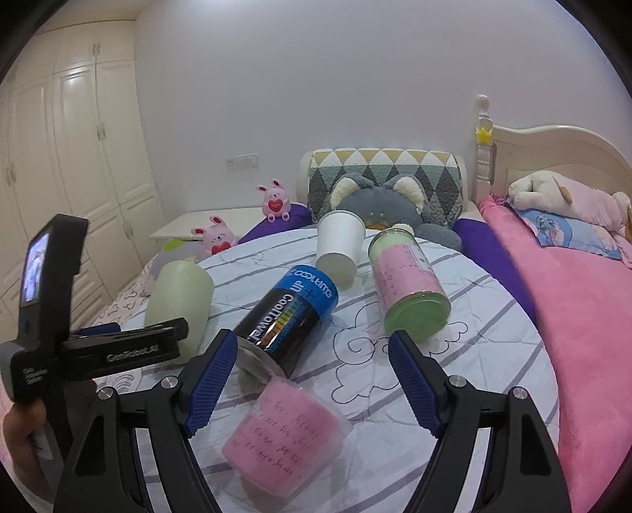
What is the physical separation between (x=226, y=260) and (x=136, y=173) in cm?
176.5

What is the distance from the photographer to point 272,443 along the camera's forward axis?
0.11 metres

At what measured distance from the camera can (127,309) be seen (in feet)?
3.31

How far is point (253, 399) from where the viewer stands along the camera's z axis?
0.19 metres

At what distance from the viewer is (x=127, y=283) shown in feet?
4.97

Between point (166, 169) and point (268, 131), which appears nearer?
point (268, 131)

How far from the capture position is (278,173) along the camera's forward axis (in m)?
1.27

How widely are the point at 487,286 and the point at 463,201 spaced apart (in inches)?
29.28

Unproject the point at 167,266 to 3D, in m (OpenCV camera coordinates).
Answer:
(-0.176, -0.005, 0.261)

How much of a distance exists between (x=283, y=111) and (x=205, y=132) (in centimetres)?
55.4

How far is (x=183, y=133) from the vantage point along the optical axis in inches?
50.58

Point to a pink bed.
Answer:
(572, 299)

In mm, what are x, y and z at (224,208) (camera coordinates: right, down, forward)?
(-596, -423, 1544)

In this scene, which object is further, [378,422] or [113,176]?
[113,176]

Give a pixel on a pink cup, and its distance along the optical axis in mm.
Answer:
[284, 438], 115 mm

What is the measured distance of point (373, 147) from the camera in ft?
3.35

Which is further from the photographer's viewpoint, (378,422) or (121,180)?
(121,180)

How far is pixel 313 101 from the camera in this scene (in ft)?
3.19

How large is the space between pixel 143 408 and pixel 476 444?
0.21 m
